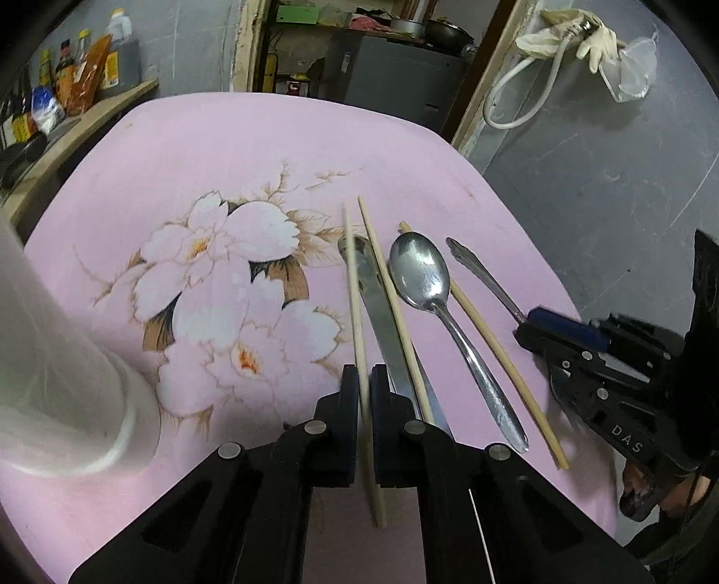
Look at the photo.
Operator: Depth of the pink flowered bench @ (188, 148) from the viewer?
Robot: About 18.0 cm
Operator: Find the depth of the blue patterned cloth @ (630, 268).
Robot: No blue patterned cloth in view, so I can't say.
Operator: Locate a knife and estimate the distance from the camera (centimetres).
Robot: (382, 314), 14.7 cm
